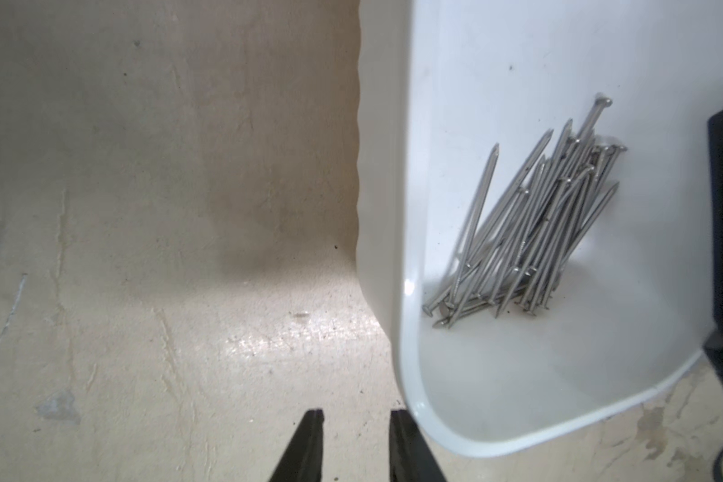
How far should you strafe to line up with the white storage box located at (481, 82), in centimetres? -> 6 cm to the right.
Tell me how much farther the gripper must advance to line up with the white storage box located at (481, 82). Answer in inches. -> 4 in.
